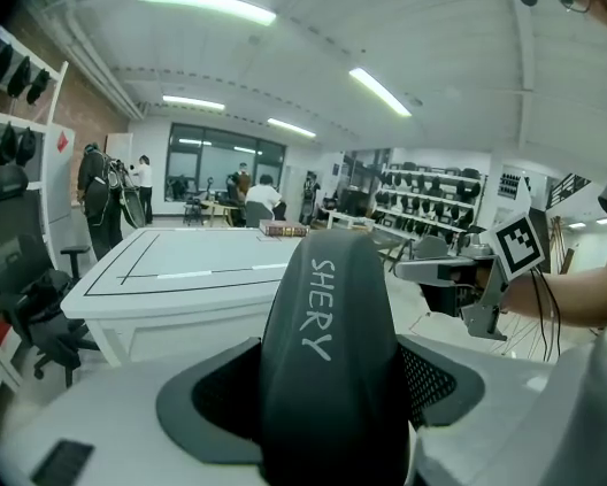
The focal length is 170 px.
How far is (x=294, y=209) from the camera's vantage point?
5.762 metres

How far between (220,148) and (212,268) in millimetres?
5437

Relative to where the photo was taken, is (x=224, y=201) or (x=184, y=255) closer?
(x=184, y=255)

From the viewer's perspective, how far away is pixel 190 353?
40.2 cm

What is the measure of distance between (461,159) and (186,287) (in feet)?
14.961

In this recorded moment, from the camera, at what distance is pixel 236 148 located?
4782 mm

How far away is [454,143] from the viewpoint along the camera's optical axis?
257.9 cm

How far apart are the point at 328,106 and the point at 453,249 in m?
3.645

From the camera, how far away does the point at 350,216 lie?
3.069 metres

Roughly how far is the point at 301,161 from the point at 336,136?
1540mm

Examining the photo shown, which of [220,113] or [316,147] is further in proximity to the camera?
[316,147]

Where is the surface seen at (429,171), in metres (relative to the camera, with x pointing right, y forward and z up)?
(2.344, 2.660, 1.399)

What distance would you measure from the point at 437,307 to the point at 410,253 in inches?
109.62

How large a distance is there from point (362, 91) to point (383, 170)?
1635 millimetres

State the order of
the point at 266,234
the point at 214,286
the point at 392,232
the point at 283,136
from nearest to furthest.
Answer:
the point at 214,286
the point at 266,234
the point at 392,232
the point at 283,136

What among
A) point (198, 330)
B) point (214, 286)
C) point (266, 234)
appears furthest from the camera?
point (266, 234)

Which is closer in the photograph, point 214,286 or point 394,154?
point 214,286

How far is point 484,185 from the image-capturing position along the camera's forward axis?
204.6 centimetres

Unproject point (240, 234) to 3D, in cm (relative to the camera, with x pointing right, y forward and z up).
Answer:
(-27.9, 76.6, 3.6)

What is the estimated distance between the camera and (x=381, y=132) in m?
3.564

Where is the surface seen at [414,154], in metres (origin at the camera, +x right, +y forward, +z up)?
(2.664, 3.502, 2.239)

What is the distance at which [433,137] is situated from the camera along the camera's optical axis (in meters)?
2.769

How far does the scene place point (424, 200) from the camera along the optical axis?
8.604ft
